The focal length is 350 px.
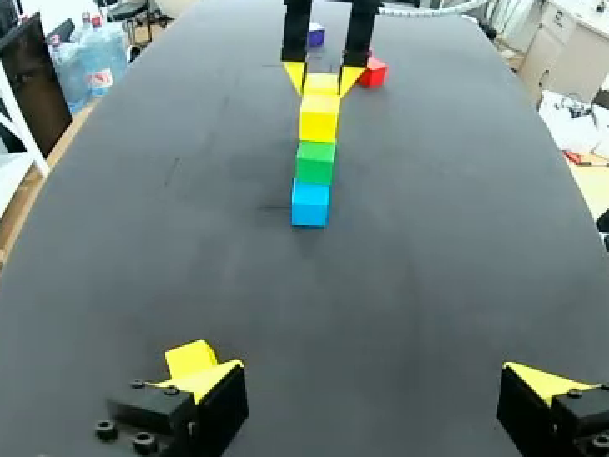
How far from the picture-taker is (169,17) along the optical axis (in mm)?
1828

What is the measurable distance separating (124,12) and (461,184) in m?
2.464

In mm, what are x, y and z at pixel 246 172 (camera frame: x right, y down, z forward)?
(-61, -57, 356)

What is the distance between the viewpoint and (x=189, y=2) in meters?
1.665

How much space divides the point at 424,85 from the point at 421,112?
78mm

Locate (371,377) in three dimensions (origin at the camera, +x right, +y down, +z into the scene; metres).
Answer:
(0.046, 0.109, 0.237)

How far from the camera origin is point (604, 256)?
29.8 cm

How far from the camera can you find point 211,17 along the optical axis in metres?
0.630

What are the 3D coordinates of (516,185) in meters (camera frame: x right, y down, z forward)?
(0.245, -0.053, 0.356)

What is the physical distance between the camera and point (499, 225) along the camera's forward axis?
320 mm

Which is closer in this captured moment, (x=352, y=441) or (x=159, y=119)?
(x=352, y=441)

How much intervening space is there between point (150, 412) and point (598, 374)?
350 millimetres

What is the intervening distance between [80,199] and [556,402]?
42.3 centimetres

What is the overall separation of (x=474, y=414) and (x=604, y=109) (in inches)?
95.00

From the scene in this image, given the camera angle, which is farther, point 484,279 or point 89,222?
point 89,222

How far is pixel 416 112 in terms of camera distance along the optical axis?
1.402 feet

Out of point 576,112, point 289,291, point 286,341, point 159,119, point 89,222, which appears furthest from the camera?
point 576,112

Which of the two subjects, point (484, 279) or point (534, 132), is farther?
point (534, 132)

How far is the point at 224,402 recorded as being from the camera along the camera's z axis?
9.3 centimetres

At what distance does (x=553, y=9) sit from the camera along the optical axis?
4.478 feet

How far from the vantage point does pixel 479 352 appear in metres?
0.244

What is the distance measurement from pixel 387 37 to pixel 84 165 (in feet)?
1.778

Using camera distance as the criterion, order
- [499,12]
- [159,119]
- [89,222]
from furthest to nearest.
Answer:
[499,12] > [159,119] > [89,222]
